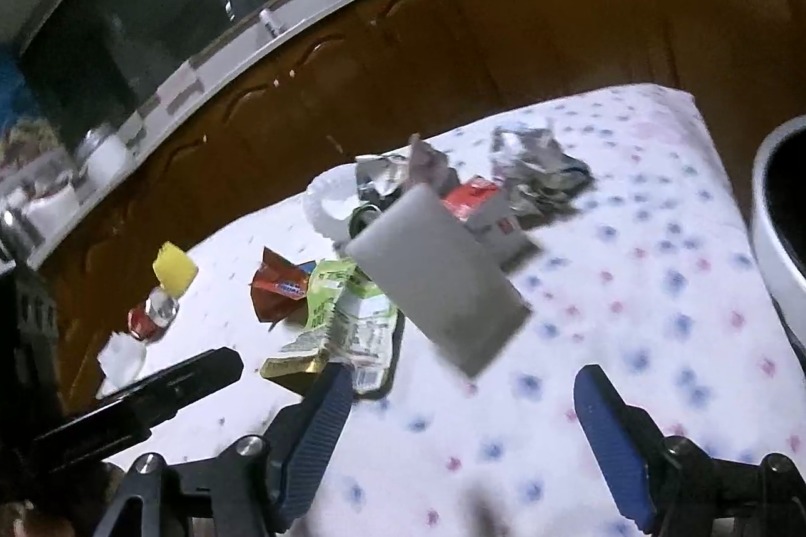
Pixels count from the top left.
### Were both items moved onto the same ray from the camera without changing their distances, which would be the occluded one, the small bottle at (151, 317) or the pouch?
The small bottle.

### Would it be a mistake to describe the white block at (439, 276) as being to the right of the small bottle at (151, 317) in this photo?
No.

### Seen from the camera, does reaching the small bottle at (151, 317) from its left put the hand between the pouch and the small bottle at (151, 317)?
No.

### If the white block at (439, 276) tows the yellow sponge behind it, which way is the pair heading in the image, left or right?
Right.

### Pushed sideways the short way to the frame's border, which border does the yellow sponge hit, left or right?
Left.

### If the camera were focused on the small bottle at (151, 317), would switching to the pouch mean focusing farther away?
No.

